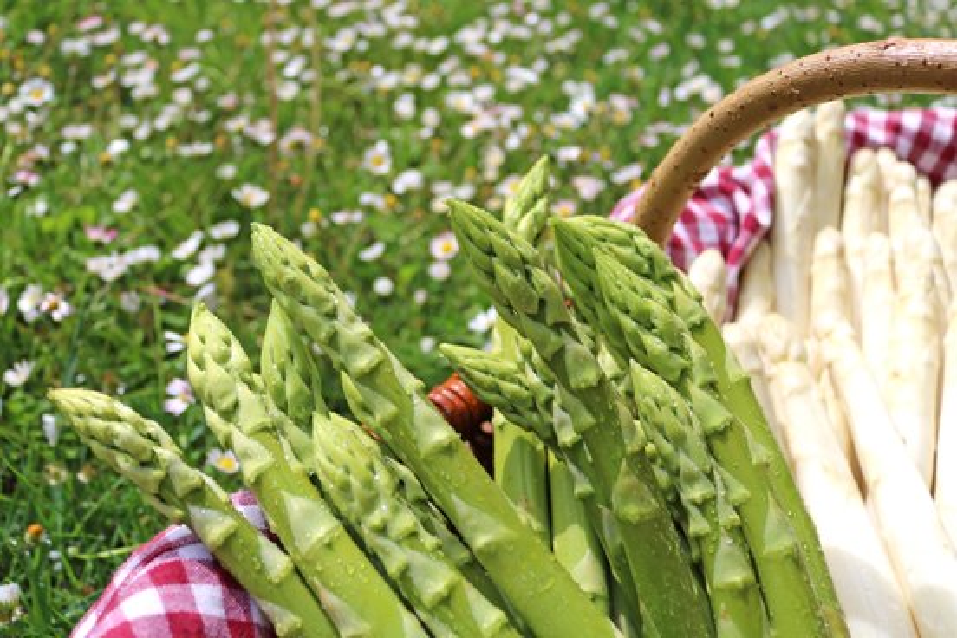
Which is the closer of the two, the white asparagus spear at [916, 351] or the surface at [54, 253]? The white asparagus spear at [916, 351]
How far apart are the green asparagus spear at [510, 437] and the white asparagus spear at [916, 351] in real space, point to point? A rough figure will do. Approximately 8 inches
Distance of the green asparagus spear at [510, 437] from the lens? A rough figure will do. Approximately 31 inches
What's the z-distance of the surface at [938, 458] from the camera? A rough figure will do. Approximately 33 inches
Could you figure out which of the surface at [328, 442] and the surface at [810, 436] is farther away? The surface at [810, 436]
